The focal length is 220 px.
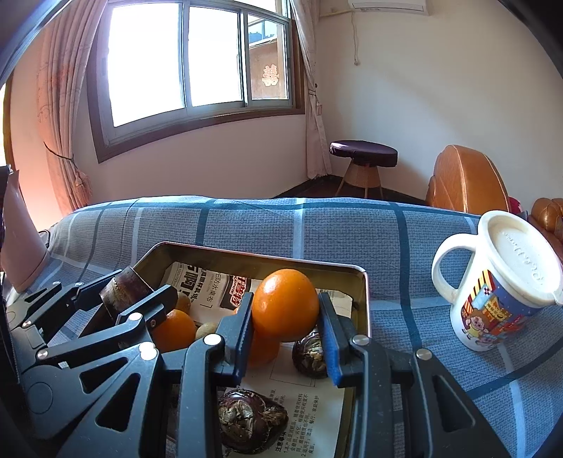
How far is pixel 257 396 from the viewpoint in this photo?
0.103 metres

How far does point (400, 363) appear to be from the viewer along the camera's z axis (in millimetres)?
63

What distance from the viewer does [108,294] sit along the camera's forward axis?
0.106 metres

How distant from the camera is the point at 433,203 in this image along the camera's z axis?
132.2 centimetres

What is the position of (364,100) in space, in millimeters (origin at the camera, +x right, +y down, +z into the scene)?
(816, -1439, 1746)

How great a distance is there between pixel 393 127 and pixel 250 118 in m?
1.394

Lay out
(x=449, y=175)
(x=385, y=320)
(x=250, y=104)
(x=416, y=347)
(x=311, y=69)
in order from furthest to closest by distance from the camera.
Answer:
1. (x=311, y=69)
2. (x=250, y=104)
3. (x=449, y=175)
4. (x=385, y=320)
5. (x=416, y=347)

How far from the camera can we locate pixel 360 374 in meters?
0.061

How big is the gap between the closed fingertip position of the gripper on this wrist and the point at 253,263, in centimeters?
6.3

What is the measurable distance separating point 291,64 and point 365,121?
37.24 inches

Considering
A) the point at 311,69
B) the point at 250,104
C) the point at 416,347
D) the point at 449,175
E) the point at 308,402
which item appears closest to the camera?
the point at 308,402

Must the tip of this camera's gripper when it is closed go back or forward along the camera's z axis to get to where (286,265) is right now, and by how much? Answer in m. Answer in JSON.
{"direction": "forward", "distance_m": 0.045}

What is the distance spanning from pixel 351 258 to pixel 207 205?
0.165 meters

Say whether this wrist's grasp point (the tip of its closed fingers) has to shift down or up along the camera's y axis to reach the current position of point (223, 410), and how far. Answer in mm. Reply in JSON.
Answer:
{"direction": "down", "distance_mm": 59}

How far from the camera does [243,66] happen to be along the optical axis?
1.227 m

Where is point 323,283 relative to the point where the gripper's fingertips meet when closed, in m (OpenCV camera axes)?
(0.033, -0.002, 0.050)

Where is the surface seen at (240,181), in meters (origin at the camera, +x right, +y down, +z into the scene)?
(-0.331, -0.464, 1.593)

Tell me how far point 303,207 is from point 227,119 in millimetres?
1402

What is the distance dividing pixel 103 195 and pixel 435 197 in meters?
2.104

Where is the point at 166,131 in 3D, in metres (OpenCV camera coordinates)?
(-0.668, -0.632, 0.988)

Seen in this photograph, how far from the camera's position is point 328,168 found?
2240 mm

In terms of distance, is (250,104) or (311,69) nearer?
(250,104)

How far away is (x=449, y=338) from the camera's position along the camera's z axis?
139 millimetres

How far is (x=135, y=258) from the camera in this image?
0.230 meters

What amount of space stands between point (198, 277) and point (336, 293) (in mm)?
136

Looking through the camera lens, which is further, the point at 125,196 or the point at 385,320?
the point at 125,196

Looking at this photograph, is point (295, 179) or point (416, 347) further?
point (295, 179)
